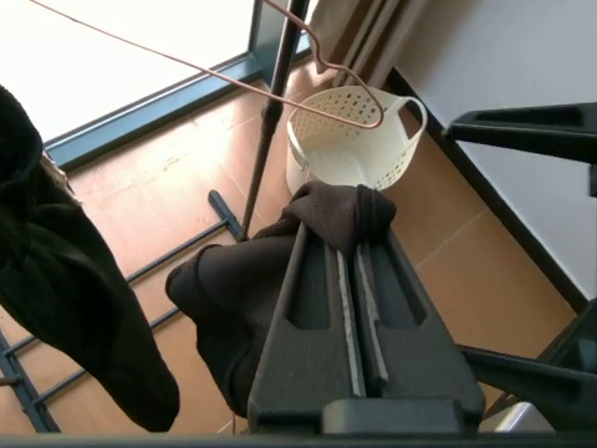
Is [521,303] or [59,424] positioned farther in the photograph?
[521,303]

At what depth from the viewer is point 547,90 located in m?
1.253

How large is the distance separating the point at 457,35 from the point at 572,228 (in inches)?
32.18

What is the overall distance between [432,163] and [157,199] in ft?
3.705

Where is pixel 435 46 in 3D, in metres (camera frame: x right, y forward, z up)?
(0.520, 1.509, 0.670)

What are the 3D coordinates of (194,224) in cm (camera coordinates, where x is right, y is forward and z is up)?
(-36.0, 142.9, -0.2)

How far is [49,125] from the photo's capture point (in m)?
1.393

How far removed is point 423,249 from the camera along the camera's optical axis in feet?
5.202

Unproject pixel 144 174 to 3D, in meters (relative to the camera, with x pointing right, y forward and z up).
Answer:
(-0.543, 1.455, 0.175)

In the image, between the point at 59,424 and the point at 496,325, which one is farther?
the point at 496,325

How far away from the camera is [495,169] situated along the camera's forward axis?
62.89 inches

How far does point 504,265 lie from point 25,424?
5.645ft

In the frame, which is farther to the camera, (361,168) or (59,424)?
(361,168)

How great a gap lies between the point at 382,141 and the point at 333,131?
19.0 cm

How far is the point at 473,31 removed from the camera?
135.1 centimetres

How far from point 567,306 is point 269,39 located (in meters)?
1.588

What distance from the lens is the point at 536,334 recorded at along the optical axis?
155.1 cm

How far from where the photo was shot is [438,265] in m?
1.572

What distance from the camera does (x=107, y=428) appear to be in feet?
3.799

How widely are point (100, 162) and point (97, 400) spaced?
776 millimetres

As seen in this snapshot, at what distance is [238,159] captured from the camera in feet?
5.094
